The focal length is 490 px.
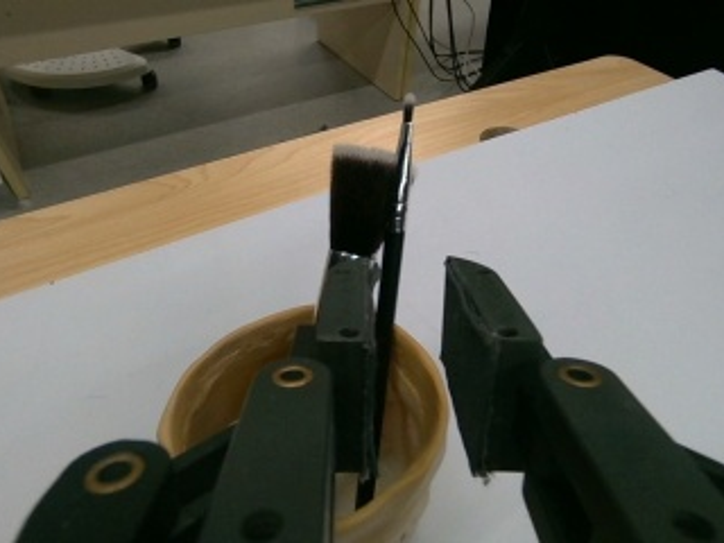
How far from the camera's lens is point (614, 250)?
0.974 ft

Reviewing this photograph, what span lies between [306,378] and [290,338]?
0.082 m

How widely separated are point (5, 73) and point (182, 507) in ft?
6.356

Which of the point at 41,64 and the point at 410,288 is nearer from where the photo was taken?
the point at 410,288

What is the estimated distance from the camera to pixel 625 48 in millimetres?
1199

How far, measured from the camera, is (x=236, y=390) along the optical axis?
0.146 m

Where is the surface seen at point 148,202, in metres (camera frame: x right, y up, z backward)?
(-0.148, 0.048, -0.338)

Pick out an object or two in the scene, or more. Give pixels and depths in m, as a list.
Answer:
- soft tan pot (218, 383): 0.141 m
- thin slippery liner brush (392, 272): 0.122 m
- flat black makeup brush (363, 197): 0.133 m

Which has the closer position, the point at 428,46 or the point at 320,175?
the point at 320,175

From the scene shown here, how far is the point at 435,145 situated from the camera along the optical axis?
0.404m

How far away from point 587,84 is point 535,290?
0.328 m

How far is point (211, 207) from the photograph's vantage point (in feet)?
1.108

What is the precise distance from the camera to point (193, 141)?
1449 mm

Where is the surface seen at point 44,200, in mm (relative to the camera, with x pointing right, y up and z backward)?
(-818, 183, -1247)

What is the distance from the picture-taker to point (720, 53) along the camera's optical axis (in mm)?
1015

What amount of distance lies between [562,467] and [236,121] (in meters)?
1.612

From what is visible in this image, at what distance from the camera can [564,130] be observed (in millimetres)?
391

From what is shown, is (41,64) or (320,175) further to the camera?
(41,64)
